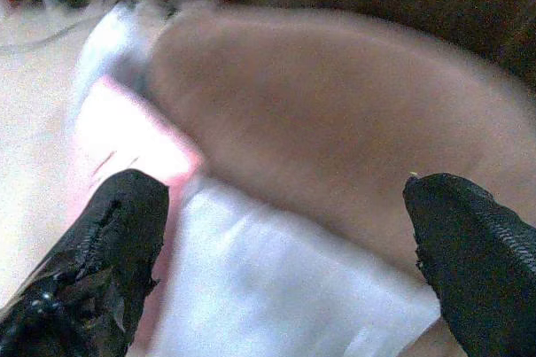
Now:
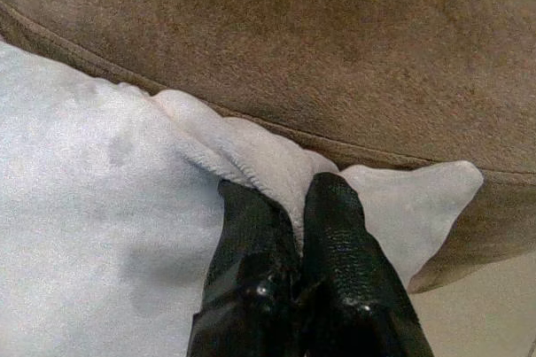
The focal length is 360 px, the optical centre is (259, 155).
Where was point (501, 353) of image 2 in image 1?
out of view
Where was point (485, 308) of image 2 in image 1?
out of view
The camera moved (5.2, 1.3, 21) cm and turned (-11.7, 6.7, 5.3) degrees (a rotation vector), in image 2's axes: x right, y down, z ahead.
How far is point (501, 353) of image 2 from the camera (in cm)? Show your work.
Match in image 1: out of view, so can't triangulate
Depth by eye ≈ 49.4 cm
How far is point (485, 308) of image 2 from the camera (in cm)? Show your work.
Match in image 1: out of view, so can't triangulate
Depth by eye ≈ 52.8 cm
